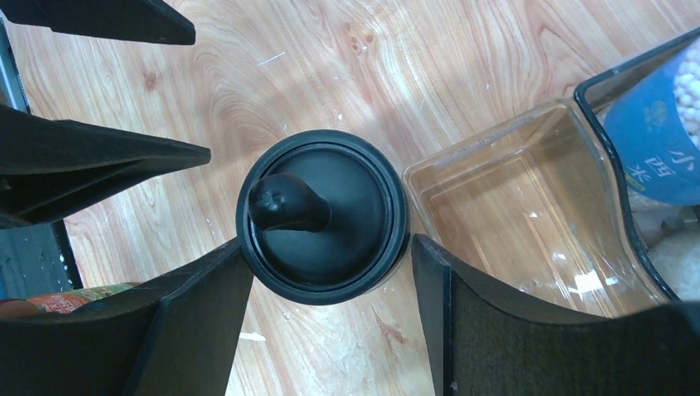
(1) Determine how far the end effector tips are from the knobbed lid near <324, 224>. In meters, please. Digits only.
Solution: 0.033
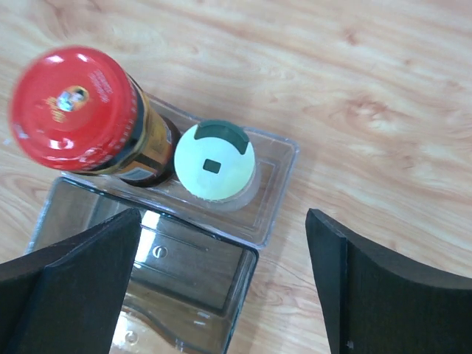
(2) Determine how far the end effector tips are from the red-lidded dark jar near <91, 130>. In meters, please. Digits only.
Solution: 0.078
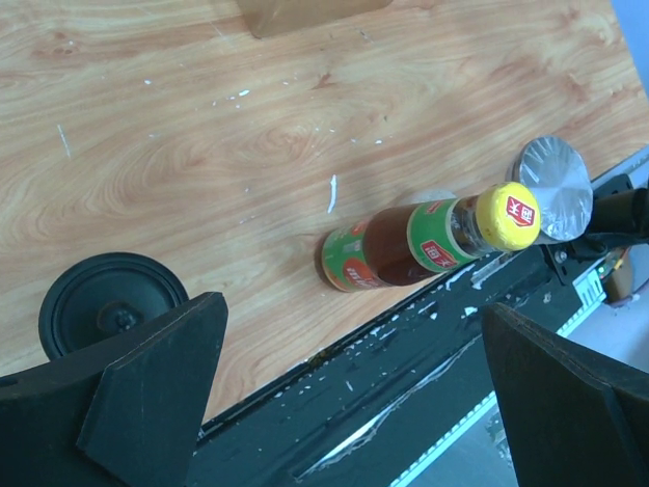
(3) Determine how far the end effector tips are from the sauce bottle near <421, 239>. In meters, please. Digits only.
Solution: 0.109
